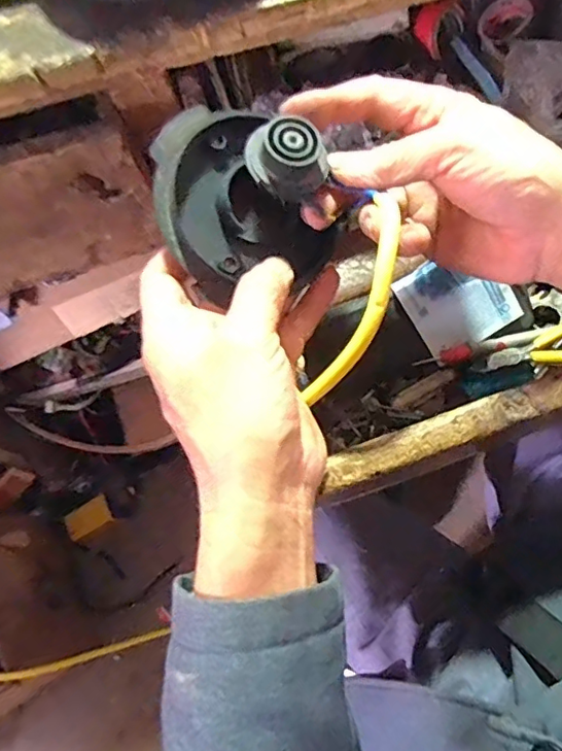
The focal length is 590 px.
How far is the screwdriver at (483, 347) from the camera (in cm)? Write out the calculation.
Edge pixels: (434, 358), (544, 330)
Physical span across the line of sight ≈ 7.8 cm
Apparent span = sqrt((544 - 434)^2 + (358 - 330)^2) = 114 px
Depth = focal length * physical span / apparent span = 590 * 7.8 / 114 = 40.4 cm
